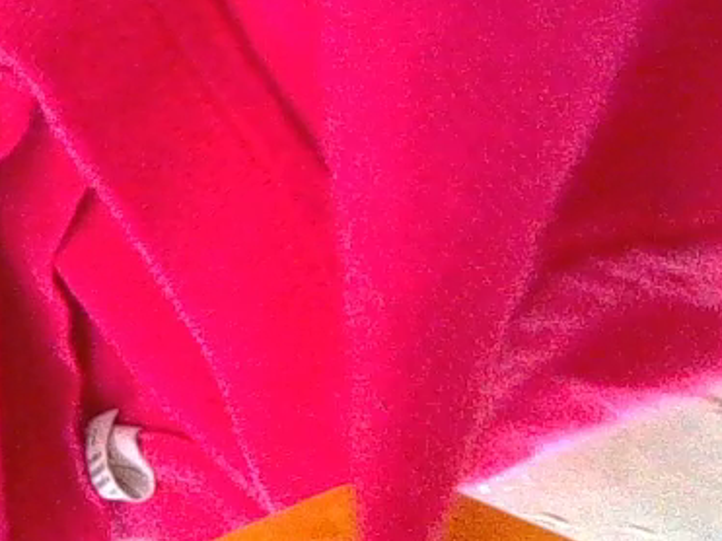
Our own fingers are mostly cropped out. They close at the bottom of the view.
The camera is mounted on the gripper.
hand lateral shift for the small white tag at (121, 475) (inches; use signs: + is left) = 2
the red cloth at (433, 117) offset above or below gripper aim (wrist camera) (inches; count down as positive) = -2
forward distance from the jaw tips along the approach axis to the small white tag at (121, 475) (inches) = 2
